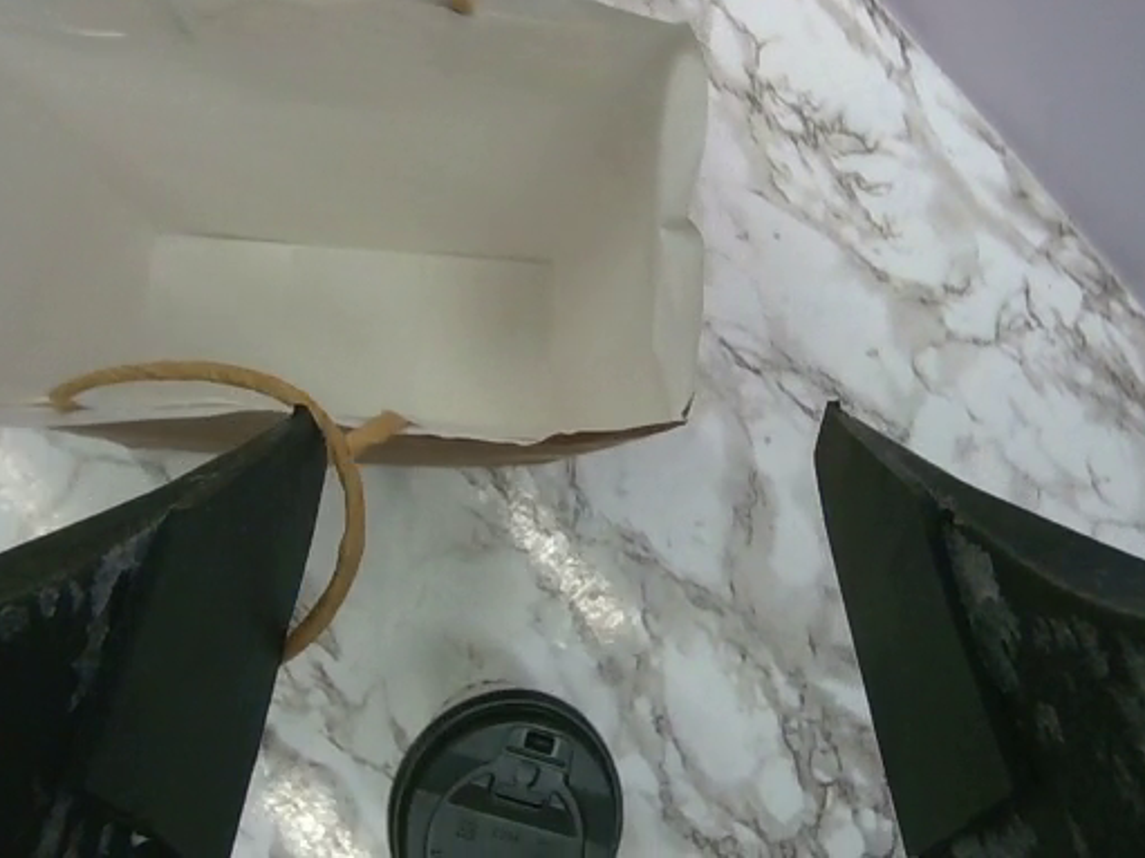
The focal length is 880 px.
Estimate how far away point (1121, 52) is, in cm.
47.0
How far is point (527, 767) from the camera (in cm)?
33.3
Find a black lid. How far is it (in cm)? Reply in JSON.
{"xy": [509, 773], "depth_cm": 33.0}
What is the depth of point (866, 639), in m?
0.12
